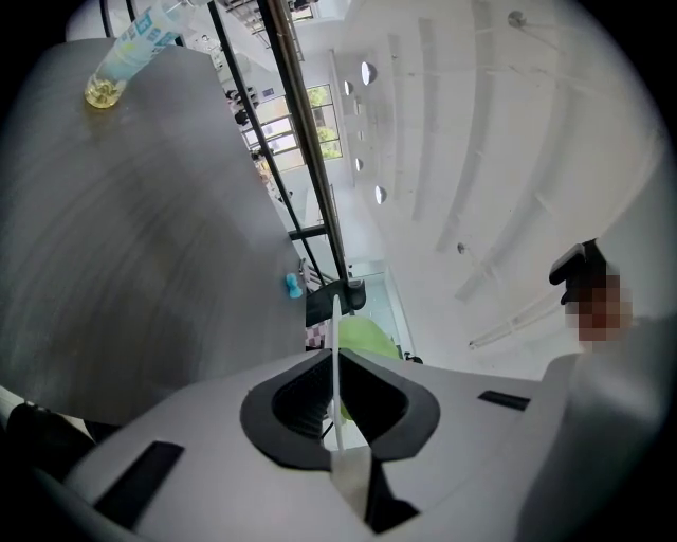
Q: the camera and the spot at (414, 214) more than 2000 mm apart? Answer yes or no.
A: yes
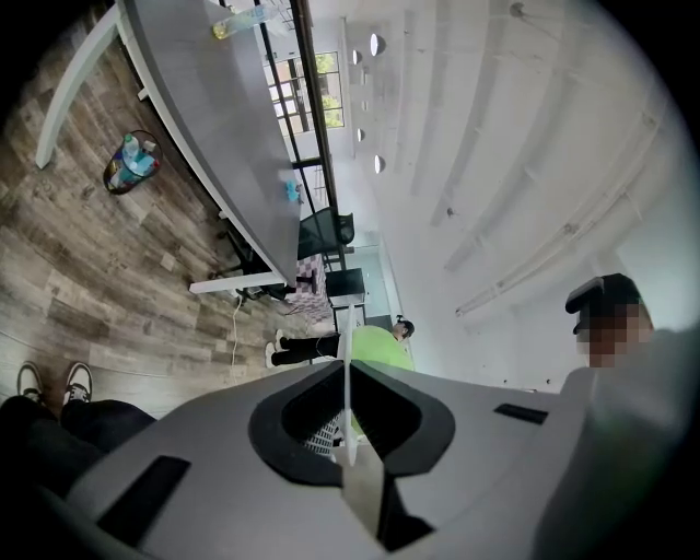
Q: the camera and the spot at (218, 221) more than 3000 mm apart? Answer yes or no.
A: no
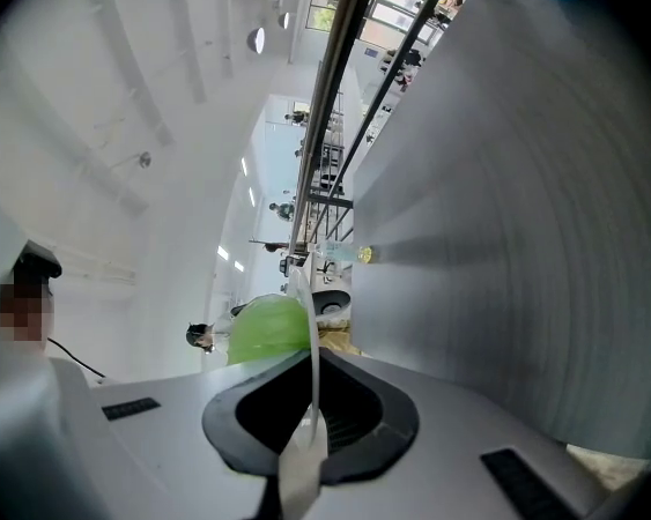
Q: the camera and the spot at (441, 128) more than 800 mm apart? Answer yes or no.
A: no
